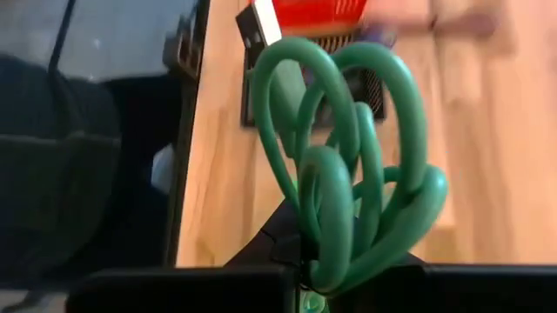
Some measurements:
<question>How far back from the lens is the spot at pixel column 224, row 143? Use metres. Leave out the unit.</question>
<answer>0.375</answer>
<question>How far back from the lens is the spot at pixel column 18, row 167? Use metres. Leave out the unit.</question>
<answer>0.486</answer>
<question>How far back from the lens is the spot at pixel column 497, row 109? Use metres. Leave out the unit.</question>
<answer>0.312</answer>
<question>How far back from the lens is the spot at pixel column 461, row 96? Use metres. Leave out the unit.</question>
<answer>0.324</answer>
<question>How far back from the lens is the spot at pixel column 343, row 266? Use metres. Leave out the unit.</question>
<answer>0.065</answer>
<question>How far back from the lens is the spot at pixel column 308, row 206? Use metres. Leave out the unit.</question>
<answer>0.084</answer>
